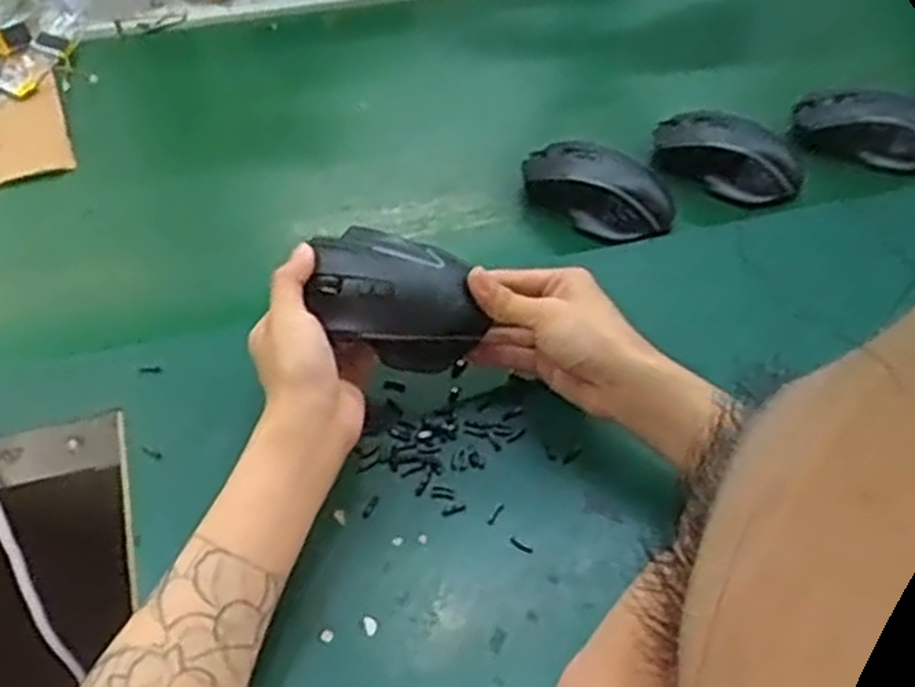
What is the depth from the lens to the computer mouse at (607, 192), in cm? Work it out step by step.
Opposite edges: (531, 152), (669, 231)
True size across the line of sight ≈ 11.7 cm
Size in pixels = √((669 - 531)² + (231 - 152)²) = 159 px
Focal length ≈ 910 px
Depth = focal length · true size / size in pixels = 910 · 11.7 / 159 = 67.0 cm
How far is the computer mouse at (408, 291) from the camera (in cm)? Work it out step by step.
Opposite edges: (310, 275), (489, 328)
True size across the line of sight ≈ 10.9 cm
Size in pixels = √((489 - 310)² + (328 - 275)²) = 187 px
Depth = focal length · true size / size in pixels = 910 · 10.9 / 187 = 53.0 cm
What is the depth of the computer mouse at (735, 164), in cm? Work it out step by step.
Opposite edges: (658, 123), (799, 190)
True size across the line of sight ≈ 11.8 cm
Size in pixels = √((799 - 658)² + (190 - 123)²) = 156 px
Depth = focal length · true size / size in pixels = 910 · 11.8 / 156 = 68.8 cm
